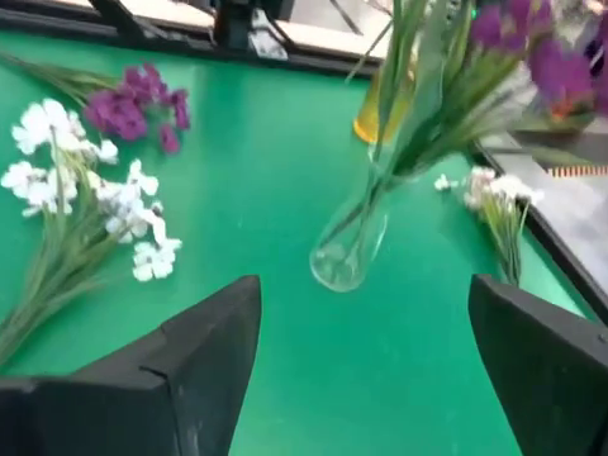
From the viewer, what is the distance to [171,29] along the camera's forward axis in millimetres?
630

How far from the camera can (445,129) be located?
0.270 m

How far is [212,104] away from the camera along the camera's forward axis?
572 mm

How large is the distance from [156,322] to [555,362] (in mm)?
323

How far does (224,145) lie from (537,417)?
0.487 metres

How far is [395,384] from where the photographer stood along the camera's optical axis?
36.2 cm

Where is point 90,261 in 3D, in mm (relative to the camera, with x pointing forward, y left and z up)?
(354, 179, -28)

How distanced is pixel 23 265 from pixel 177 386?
0.351 m

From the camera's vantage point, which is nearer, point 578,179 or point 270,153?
point 270,153

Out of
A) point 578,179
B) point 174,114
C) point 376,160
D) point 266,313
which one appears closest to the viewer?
point 376,160

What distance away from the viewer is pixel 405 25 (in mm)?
268

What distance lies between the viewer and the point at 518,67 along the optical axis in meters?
0.235

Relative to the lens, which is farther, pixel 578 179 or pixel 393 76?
pixel 578 179

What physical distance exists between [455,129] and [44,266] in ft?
1.044

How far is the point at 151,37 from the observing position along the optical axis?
0.588 metres

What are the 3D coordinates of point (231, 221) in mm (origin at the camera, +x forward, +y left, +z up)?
(440, 76, 8)

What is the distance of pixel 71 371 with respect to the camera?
0.995 feet

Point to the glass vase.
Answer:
(360, 228)
